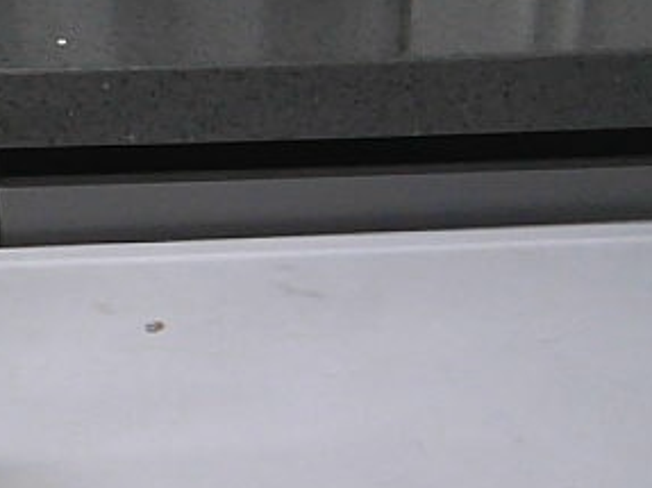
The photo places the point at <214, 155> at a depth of 23 inches.
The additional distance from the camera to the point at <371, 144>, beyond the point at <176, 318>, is 4 inches.
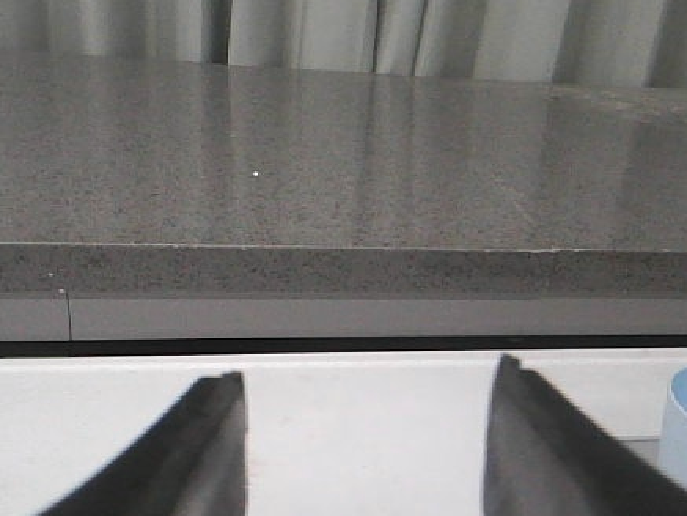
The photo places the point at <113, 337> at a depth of 24 inches.
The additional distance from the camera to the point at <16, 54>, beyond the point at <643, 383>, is 18 inches.
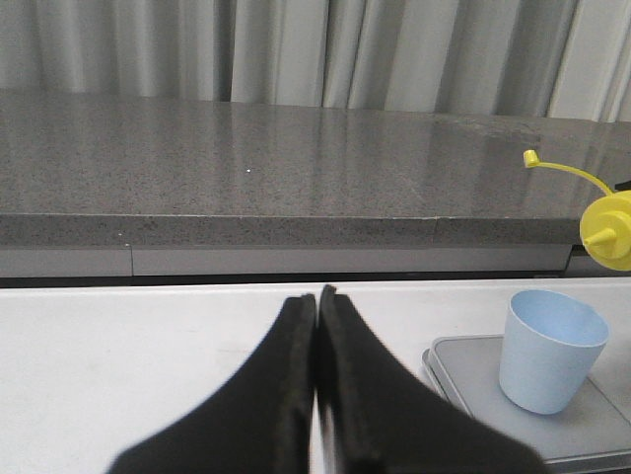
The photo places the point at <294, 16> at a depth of 42 inches.
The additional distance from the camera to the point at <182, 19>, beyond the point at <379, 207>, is 17 inches.
